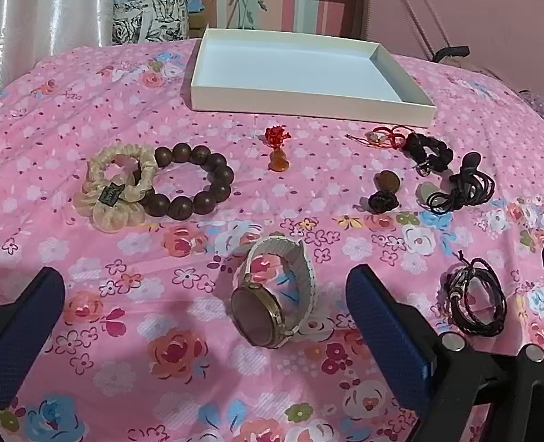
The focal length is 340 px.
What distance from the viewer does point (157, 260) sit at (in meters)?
0.25

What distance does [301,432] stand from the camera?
181 millimetres

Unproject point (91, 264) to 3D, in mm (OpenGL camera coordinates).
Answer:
(-136, -37, -238)

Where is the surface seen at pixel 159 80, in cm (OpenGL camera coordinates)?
(-15.6, 19.9, -44.2)

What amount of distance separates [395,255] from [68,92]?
44.3 centimetres

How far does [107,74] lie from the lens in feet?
1.40

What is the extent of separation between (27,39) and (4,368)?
0.63 meters

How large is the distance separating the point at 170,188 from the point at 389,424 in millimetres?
266

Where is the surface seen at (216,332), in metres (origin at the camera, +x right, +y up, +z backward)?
(-0.034, -0.075, -0.220)

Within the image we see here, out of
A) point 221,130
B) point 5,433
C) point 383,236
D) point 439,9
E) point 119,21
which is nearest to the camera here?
point 5,433

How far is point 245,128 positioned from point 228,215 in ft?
0.45

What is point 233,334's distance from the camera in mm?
220

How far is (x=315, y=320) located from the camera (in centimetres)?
23.5

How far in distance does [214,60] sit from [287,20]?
0.80m

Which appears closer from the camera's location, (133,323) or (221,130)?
(133,323)

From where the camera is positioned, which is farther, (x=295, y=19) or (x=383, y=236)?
(x=295, y=19)

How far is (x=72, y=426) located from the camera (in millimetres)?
157

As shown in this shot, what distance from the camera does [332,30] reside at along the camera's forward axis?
1183 mm

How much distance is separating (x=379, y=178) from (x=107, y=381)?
11.95 inches

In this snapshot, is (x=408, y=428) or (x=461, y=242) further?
(x=461, y=242)

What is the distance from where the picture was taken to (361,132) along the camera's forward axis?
0.41 meters

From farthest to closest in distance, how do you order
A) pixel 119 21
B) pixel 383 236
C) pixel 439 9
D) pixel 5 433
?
1. pixel 439 9
2. pixel 119 21
3. pixel 383 236
4. pixel 5 433

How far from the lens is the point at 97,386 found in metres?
0.18
